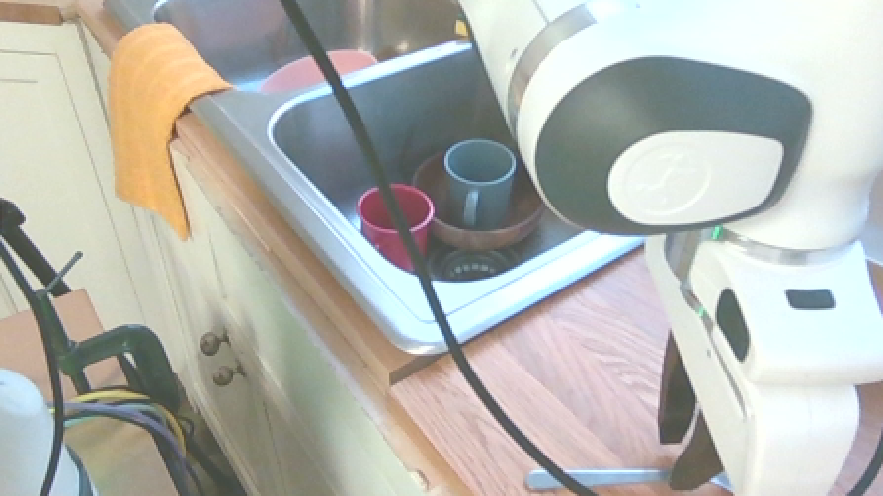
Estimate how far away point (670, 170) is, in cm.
30.1
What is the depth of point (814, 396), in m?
0.346
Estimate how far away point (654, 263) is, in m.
0.509
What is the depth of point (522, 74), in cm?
33.4
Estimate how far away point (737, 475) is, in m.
0.376
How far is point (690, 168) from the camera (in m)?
0.301
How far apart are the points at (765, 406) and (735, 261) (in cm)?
6.4
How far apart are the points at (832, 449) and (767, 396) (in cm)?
3.9
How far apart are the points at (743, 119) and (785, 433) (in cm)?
15.1
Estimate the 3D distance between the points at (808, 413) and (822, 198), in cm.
9.5
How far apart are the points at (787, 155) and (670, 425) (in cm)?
27.4
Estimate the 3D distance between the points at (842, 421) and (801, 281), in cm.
6.3
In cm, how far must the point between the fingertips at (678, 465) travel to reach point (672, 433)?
2.0
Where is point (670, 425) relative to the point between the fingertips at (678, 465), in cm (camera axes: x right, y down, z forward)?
-0.4, -2.4, 0.5
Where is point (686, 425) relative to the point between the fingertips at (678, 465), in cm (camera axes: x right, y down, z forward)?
0.7, -2.4, 0.5
